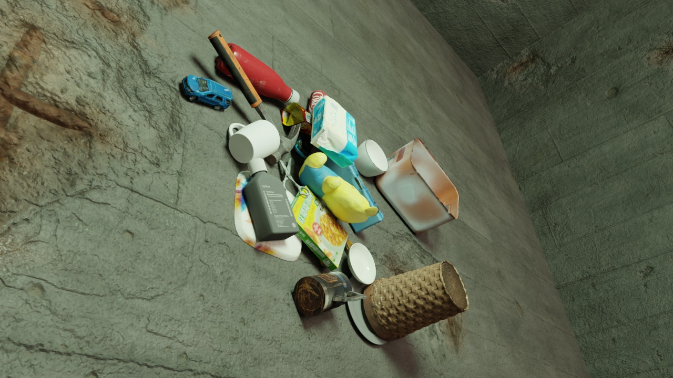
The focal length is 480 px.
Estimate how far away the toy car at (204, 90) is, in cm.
104.4
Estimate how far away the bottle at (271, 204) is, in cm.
100.3
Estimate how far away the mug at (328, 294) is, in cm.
100.2
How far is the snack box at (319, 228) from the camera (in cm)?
111.6
